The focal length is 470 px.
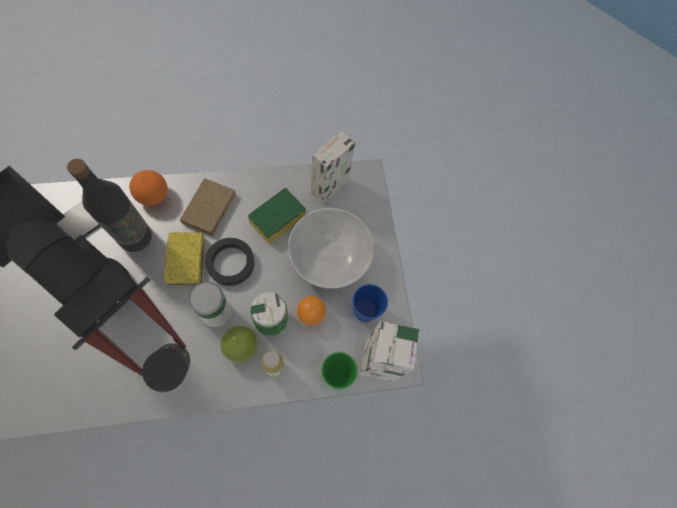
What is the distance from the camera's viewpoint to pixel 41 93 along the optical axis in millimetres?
2021

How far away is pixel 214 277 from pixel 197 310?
0.14 m

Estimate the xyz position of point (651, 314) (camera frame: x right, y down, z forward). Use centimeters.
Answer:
(125.1, 24.3, 187.1)

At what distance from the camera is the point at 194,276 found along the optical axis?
1.01 m

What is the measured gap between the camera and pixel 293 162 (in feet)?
6.55

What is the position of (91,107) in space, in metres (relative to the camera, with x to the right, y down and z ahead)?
(-1.064, -0.631, 2.016)

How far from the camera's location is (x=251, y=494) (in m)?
1.53

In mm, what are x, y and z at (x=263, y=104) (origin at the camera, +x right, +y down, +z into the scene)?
(-333, -669, 2090)

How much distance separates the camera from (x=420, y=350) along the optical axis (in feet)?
5.73

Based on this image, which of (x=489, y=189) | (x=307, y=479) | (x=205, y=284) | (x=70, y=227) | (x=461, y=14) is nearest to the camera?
(x=205, y=284)

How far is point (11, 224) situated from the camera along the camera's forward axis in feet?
1.87

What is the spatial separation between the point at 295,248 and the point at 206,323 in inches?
9.81

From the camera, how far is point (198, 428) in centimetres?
159.4

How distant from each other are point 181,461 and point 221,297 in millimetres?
931

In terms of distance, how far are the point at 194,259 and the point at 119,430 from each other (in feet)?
2.95

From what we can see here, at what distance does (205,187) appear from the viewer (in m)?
1.10

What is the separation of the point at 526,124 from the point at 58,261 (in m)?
2.09

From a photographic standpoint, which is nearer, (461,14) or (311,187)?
(311,187)

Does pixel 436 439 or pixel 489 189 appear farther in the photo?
pixel 489 189

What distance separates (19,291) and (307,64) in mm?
1625

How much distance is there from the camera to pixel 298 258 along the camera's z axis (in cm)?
105.1

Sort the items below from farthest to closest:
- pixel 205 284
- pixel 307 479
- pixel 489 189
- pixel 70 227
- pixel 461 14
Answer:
pixel 461 14 > pixel 489 189 > pixel 307 479 > pixel 70 227 > pixel 205 284

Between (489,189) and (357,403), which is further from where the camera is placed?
(489,189)
